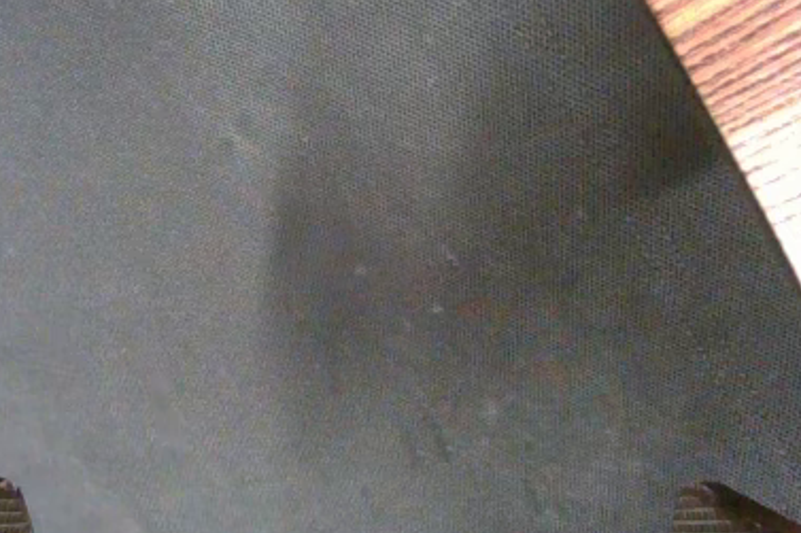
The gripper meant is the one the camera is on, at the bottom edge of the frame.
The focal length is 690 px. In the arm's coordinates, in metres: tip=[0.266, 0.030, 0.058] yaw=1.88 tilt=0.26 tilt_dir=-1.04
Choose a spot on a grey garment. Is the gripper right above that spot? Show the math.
Grey garment: at (219, 221)
Spot straight below the gripper: (426, 284)
Error right in the picture ≈ -0.049 m
Error up in the picture ≈ 0.009 m
Picture right, in the arm's axes = (cos(yaw), sin(yaw)) = (cos(1.88), sin(1.88)) = (-0.304, 0.953)
Picture up, in the arm's axes = (-sin(yaw), cos(yaw)) = (-0.953, -0.304)
Move = error right · picture right + error up · picture up = -0.049 · (-0.304, 0.953) + 0.009 · (-0.953, -0.304) = (0.006, -0.049) m
Goal = tip + move = (0.266, 0.030) + (0.006, -0.049) = (0.272, -0.019) m
Distance to move = √(0.006² + (-0.049)²) = 0.049 m
Lined up (within 0.02 m)? 0.049 ≥ 0.02, so no
